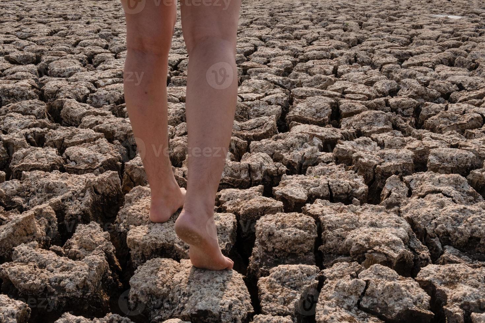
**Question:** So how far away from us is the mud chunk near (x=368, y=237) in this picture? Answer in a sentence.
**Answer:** The z-distance from the camera to the mud chunk near (x=368, y=237) is 144.6 centimeters.

